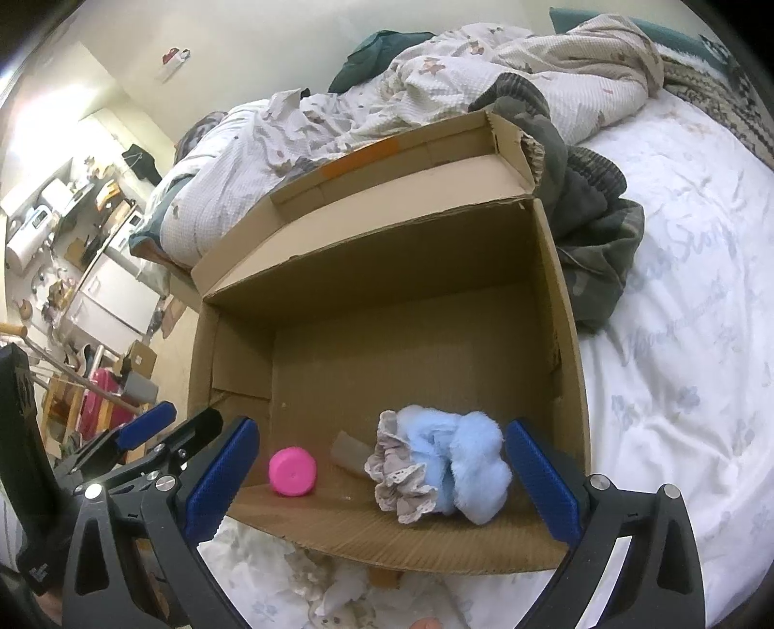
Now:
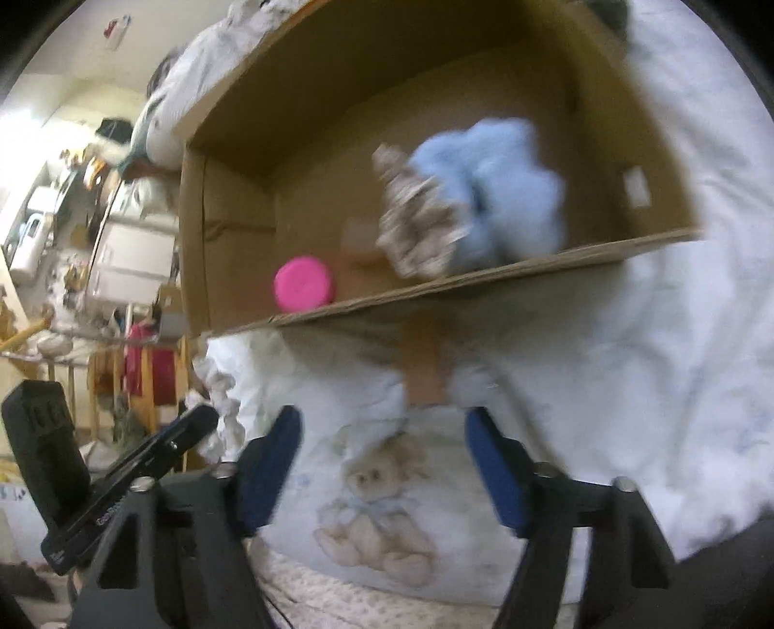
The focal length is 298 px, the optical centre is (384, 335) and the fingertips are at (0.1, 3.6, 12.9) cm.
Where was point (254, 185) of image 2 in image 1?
[256, 351]
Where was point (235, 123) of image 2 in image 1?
[252, 300]
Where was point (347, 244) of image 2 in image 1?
[335, 455]
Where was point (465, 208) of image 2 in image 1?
[435, 490]
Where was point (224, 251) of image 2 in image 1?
[225, 418]
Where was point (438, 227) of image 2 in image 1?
[414, 498]
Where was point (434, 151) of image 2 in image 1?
[422, 429]
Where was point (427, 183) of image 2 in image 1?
[412, 469]
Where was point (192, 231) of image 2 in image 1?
[200, 389]
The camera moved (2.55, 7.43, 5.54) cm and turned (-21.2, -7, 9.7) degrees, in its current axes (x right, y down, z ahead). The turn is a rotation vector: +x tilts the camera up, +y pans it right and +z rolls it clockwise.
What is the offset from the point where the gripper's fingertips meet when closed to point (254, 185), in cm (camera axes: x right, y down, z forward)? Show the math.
Same point in image 1: (256, 351)
Lens distortion: too large to triangulate
Depth by eye ≈ 24.5 cm
Right of the camera ≈ -12.8 cm
Down from the camera ≈ -14.7 cm
Offset = (right, down, depth) − fingertips = (-12.8, -14.7, 24.5) − (0.1, 3.6, 12.9) = (-12.9, -18.3, 11.6) cm
Would closing now pinch that exact spot? no
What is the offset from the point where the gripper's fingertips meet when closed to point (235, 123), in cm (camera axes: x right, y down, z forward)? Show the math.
Same point in image 1: (252, 300)
Lens distortion: too large to triangulate
Depth by eye ≈ 17.9 cm
Right of the camera ≈ -12.5 cm
Down from the camera ≈ -17.7 cm
Offset = (right, down, depth) − fingertips = (-12.5, -17.7, 17.9) − (0.1, 3.6, 12.9) = (-12.6, -21.3, 5.0) cm
Would closing now pinch that exact spot? no
